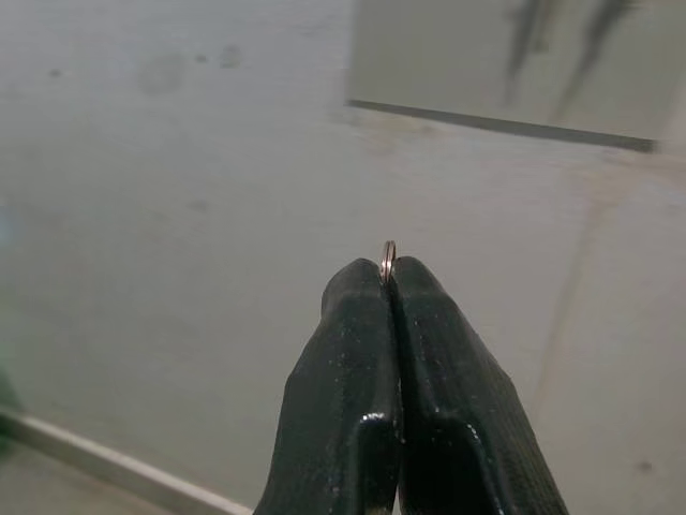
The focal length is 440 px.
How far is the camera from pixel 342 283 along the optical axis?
3.29 inches

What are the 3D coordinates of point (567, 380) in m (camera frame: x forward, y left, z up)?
(0.497, -0.256, -0.145)

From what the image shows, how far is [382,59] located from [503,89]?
0.398ft

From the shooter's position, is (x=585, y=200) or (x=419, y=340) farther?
(x=585, y=200)

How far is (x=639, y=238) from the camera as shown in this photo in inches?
16.53

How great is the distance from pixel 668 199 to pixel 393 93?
27.6 cm

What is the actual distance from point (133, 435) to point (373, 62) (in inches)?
32.07

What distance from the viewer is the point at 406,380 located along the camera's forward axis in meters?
0.064

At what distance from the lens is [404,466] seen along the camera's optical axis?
2.48 inches

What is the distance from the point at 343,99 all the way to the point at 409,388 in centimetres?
44.0

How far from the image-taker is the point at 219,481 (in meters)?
0.821

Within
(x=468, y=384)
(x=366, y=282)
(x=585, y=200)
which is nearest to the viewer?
(x=468, y=384)

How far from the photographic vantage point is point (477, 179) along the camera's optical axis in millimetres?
448

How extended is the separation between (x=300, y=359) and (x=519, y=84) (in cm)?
41.0

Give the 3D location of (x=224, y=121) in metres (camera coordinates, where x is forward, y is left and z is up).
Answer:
(0.520, 0.144, 0.159)

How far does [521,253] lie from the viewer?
0.462 metres

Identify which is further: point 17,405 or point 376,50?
point 17,405

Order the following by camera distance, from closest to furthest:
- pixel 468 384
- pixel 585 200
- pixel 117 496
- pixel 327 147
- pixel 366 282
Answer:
pixel 468 384
pixel 366 282
pixel 585 200
pixel 327 147
pixel 117 496

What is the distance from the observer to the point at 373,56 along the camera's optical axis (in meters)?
0.434

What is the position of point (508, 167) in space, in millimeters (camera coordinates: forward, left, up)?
(433, -164, 86)

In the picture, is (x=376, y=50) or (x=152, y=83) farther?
(x=152, y=83)

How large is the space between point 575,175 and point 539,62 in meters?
0.110

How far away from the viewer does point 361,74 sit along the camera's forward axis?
1.461 ft
